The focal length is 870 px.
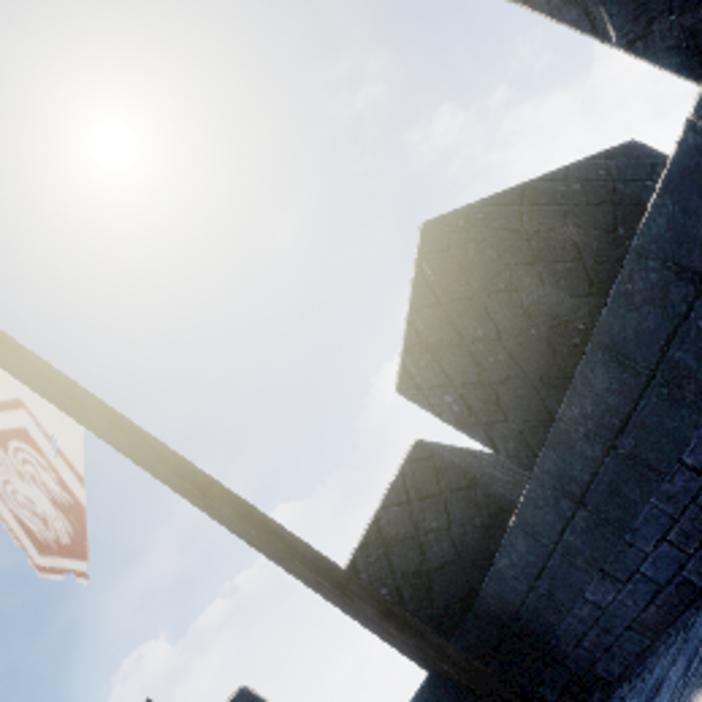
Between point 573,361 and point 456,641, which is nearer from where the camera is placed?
point 573,361

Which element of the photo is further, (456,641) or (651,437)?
(456,641)

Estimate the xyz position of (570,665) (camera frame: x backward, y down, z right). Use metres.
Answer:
(-5.35, 2.03, 1.41)

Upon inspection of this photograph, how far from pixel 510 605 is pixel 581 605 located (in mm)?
614

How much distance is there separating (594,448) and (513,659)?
224 centimetres

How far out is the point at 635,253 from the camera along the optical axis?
300 centimetres

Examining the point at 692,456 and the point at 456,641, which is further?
the point at 456,641

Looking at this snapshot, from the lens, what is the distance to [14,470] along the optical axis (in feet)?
25.2

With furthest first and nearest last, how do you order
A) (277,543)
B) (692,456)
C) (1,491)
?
(1,491), (277,543), (692,456)

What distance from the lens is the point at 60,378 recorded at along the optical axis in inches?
256

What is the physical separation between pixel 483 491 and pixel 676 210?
3440mm

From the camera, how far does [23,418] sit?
7110mm

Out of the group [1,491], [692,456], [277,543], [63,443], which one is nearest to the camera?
[692,456]

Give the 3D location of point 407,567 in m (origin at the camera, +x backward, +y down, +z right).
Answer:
(-6.13, 1.58, 0.42)

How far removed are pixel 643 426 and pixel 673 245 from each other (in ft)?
3.06

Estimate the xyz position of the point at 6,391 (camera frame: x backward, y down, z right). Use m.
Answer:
(-7.04, 0.36, -2.73)

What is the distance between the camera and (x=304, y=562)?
5672 millimetres

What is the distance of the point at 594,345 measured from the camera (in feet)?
11.2

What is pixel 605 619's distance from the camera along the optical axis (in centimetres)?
471

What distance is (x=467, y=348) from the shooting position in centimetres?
437

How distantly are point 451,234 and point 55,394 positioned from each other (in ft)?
12.0

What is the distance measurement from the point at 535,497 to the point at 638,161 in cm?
176

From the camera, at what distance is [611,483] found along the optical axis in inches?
153
